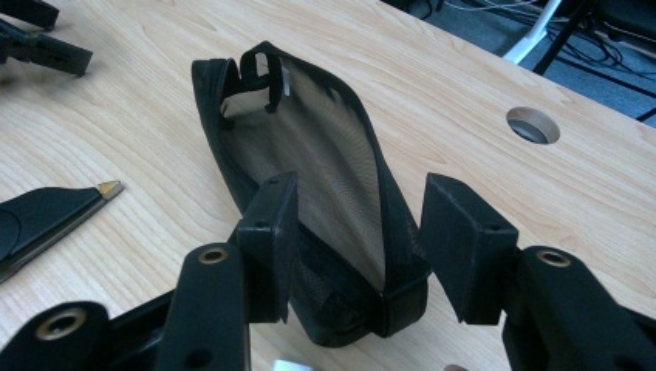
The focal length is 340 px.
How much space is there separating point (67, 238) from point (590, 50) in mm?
2080

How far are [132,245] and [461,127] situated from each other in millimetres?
277

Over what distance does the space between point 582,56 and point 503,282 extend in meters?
1.96

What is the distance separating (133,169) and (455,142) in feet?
0.85

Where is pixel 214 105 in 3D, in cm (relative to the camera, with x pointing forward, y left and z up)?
(20.2, 6.8, 4.8)

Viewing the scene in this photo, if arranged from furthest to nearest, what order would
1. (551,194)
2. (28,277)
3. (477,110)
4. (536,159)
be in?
(477,110) > (536,159) > (551,194) > (28,277)

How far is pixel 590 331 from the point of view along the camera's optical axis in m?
0.05

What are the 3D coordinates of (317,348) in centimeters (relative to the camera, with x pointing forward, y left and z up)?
(18.7, 0.5, -9.1)

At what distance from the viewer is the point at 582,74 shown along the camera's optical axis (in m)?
1.45

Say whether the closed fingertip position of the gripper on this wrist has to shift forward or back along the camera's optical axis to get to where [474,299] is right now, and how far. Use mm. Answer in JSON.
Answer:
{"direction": "back", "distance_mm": 36}

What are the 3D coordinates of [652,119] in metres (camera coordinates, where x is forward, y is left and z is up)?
(1.316, -1.277, 0.256)

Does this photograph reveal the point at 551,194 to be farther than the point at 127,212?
Yes

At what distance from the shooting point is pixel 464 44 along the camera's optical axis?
387mm

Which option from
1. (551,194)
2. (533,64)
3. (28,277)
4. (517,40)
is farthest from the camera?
(517,40)

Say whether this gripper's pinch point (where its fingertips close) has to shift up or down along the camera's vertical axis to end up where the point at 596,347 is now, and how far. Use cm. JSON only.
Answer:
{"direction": "down", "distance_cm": 1.7}

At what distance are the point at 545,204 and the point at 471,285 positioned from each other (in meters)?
0.23

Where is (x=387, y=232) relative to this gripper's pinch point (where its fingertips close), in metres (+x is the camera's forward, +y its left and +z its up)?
(0.047, -0.020, -0.016)

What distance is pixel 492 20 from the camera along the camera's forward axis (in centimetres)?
167.8

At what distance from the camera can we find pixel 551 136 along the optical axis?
0.32 meters

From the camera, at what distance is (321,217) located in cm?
23.6

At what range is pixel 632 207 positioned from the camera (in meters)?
0.27

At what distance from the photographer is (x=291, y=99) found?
27.2cm

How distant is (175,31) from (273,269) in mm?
363

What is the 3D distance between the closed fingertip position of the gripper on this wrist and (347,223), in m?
0.12

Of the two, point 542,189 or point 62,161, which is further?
point 542,189

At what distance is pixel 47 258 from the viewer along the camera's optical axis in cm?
20.2

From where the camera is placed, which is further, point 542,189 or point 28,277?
point 542,189
